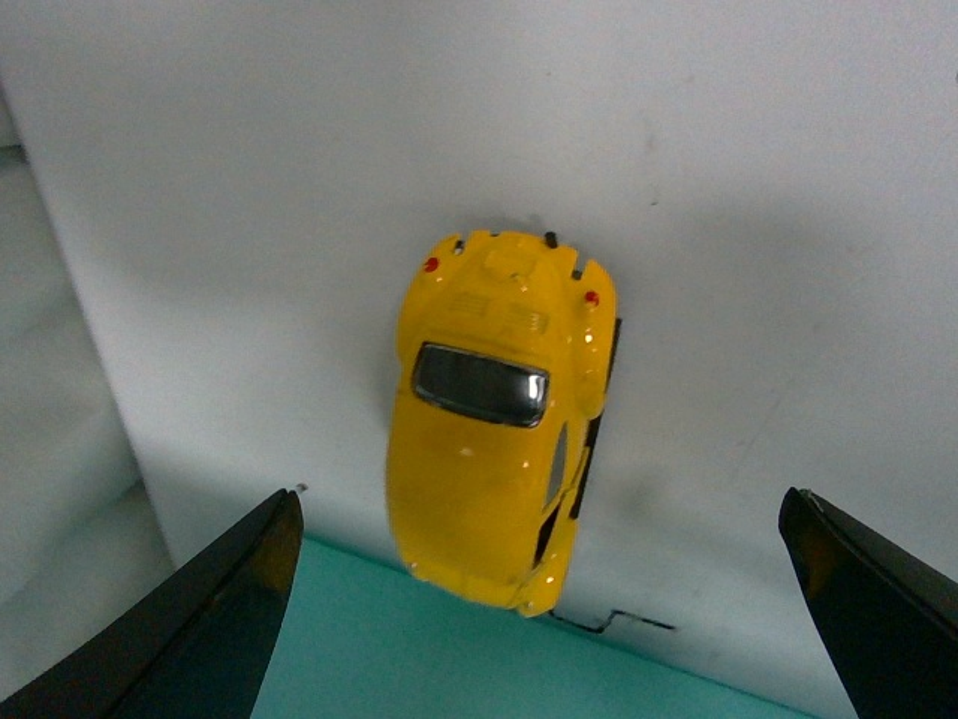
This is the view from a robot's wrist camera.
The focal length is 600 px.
How far is the yellow beetle toy at 497,418 from the fingertips, broken down into sideways, up-down and forward-back in cm? Format: JSON Use signs: + is right and up and forward.
=> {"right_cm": -0.5, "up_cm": 0.9, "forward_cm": 1.0}
